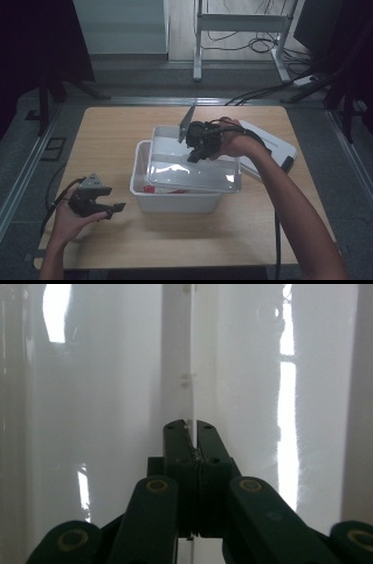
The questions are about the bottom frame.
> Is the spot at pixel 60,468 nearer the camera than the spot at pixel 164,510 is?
No
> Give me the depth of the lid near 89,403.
16.6 centimeters
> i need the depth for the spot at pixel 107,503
17.0 centimeters
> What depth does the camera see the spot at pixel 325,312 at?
17.8 centimeters
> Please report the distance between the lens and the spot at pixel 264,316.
17.5 centimeters
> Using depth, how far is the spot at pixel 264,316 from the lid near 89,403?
12.4 centimeters
